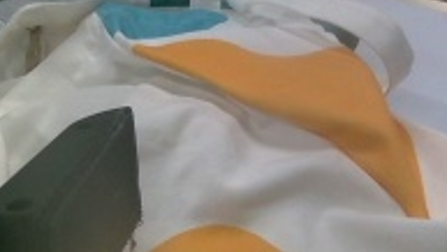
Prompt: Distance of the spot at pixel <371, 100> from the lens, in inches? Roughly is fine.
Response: 10 inches or so.

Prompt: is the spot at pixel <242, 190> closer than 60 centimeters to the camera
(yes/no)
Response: yes

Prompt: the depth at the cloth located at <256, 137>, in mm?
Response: Looks like 249 millimeters.

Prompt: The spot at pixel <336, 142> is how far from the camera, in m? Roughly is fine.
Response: I'd estimate 0.23 meters.

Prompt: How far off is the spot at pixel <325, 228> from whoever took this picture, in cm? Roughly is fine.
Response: Roughly 21 centimeters from the viewpoint.

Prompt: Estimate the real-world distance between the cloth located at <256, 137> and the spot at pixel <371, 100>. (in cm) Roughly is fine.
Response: 6 centimeters or so.

